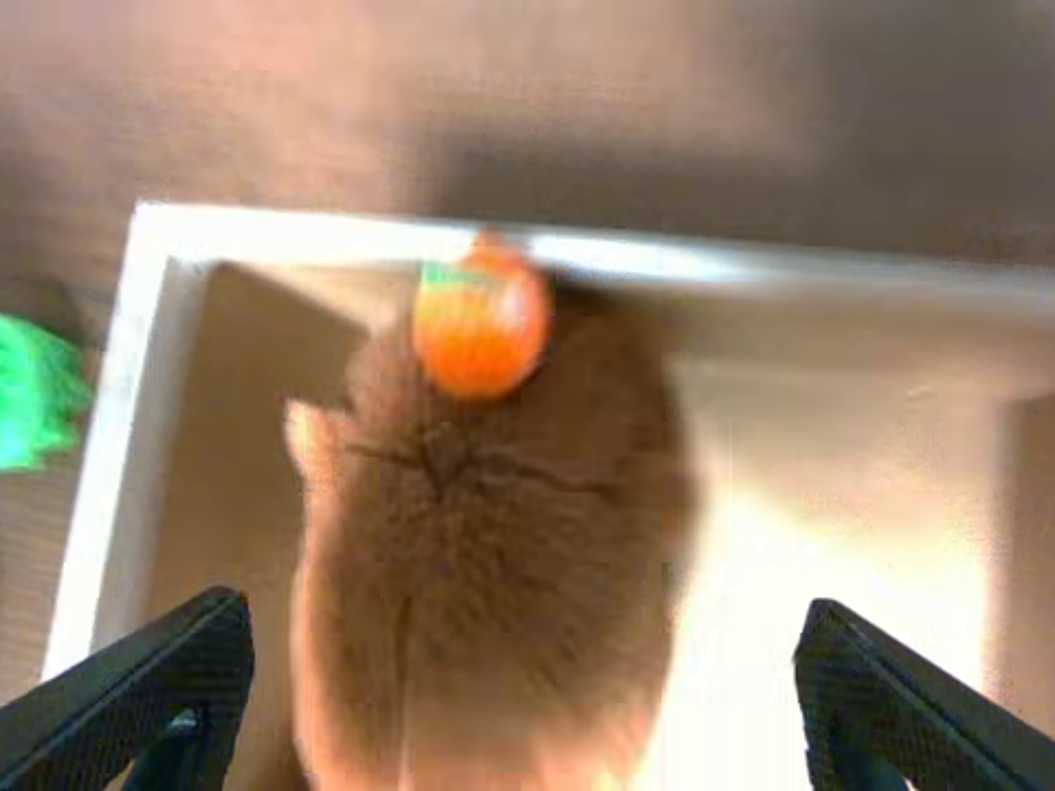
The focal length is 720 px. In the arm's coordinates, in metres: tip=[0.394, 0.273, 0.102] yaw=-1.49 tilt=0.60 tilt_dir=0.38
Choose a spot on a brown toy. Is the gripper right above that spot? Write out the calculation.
Brown toy: at (478, 572)
Spot straight below the gripper: (531, 635)
Gap right in the picture ≈ -0.007 m
Gap up in the picture ≈ 0.009 m
Picture right, in the arm's axes = (cos(yaw), sin(yaw)) = (cos(-1.49), sin(-1.49)) = (0.081, -0.997)
Picture up, in the arm's axes = (-sin(yaw), cos(yaw)) = (0.997, 0.081)
Move = gap right × picture right + gap up × picture up = -0.007 × (0.081, -0.997) + 0.009 × (0.997, 0.081) = (0.008, 0.008) m
New position = tip + move = (0.394, 0.273) + (0.008, 0.008) = (0.402, 0.281) m
Distance to move = √(0.008² + 0.008²) = 0.011 m
Lined up (within 0.02 m)? 0.011 < 0.02, so yes
